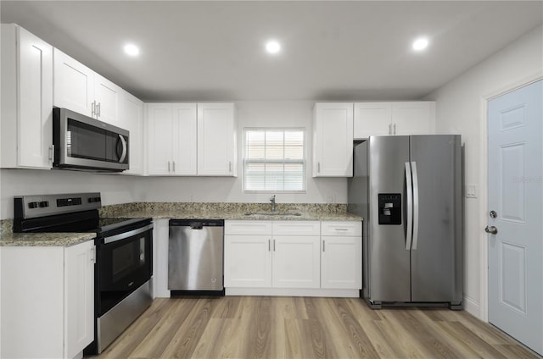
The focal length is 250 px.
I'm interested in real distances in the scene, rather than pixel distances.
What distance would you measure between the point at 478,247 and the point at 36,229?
406 cm

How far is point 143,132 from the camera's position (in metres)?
3.30

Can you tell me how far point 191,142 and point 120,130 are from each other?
88 centimetres

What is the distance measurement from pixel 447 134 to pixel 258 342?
304 cm

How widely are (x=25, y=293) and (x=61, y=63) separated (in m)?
1.71

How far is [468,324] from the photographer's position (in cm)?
241

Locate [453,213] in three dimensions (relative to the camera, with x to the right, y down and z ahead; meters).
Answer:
(1.96, 0.37, 2.68)

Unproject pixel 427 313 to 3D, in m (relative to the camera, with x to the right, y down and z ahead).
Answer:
(1.65, 1.42, 2.63)

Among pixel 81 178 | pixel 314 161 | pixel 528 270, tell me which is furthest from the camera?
pixel 314 161

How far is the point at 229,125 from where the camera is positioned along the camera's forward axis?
333 cm

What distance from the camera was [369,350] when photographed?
2.03 metres

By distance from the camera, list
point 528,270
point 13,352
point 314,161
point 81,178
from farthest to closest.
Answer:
point 314,161 → point 81,178 → point 528,270 → point 13,352

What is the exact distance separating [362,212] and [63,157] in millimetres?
2921

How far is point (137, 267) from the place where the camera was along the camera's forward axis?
2520 millimetres

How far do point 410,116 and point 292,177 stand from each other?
176cm

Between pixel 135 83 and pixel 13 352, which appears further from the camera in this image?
pixel 135 83

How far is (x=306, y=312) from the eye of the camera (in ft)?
8.70

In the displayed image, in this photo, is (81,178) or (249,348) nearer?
(249,348)

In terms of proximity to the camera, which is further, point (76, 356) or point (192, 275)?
point (192, 275)

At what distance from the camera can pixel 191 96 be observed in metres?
3.46

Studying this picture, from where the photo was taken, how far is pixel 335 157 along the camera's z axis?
10.7ft

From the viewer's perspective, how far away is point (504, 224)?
2.25 m

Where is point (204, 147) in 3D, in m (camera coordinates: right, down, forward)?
(-0.89, -0.43, 3.33)
